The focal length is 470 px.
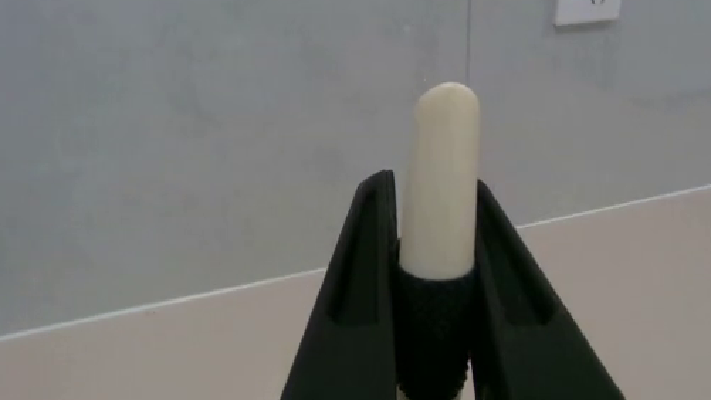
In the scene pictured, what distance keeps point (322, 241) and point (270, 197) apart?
0.089m

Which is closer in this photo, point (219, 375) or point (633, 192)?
point (219, 375)

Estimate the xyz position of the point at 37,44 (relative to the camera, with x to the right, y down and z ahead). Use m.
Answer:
(-0.275, -0.134, 0.419)

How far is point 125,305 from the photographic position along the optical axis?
54.9cm

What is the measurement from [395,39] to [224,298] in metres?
0.359

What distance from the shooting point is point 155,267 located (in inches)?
21.14

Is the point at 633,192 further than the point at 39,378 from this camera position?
Yes

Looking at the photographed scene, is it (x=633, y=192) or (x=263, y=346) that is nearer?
(x=263, y=346)

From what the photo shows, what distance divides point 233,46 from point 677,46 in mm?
555

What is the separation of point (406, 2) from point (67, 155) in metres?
0.366

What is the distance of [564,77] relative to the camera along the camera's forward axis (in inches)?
21.80

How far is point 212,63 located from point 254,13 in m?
0.063

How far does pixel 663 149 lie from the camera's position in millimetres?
650

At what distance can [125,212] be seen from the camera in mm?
502

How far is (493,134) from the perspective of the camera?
0.565 meters

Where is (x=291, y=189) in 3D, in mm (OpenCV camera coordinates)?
(-73, -11, 534)

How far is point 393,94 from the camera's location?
51.1cm

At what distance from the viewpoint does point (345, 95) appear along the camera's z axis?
0.499 m

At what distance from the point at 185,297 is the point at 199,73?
267 mm

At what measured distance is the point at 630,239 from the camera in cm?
59.4

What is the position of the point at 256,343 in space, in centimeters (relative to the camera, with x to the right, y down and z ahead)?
(-10.6, 15.4, 49.0)
